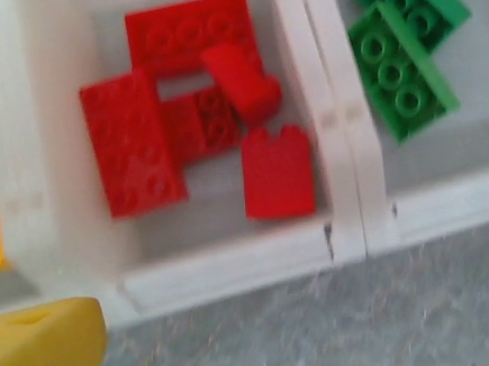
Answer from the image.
1. On which side of the green lego seen at (407, 90), left or right as the camera sees it, should a brace go so it doesn't tip when the gripper pulls it sideways?
left
2. Suppose a gust pushed the green lego seen at (407, 90) rightward in the camera's view. Would that bring it nearer to the small red studded plastic brick seen at (141, 172) side to side?
no
3. Would turning the camera left swing it away from or toward the small red studded plastic brick seen at (141, 172)?
toward
4. Which is nearer to bumping into the bottom border of the picture: the green lego seen at (407, 90) or the small red studded plastic brick seen at (141, 172)?
the small red studded plastic brick
